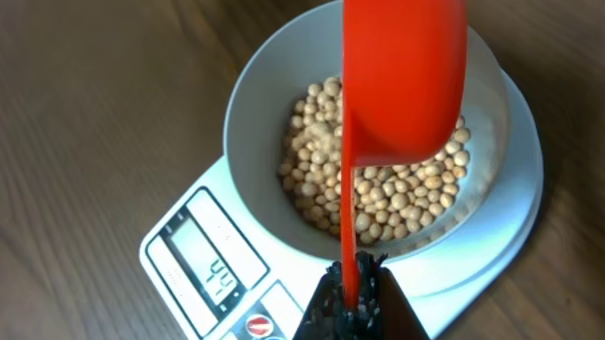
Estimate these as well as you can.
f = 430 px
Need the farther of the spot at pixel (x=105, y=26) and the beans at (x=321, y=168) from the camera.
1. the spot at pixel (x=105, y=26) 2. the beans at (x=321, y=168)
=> 1.
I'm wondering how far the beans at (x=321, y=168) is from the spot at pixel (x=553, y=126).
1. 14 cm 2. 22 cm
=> 1.
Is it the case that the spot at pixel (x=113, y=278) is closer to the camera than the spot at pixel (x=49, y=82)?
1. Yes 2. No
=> 1.
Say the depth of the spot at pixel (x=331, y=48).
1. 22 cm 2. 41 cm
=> 1.
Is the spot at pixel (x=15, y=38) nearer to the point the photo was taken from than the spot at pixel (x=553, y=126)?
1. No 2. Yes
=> 1.
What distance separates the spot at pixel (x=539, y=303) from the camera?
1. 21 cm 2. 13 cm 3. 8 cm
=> 1.
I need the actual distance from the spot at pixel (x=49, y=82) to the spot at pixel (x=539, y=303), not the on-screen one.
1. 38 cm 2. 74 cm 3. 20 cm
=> 1.
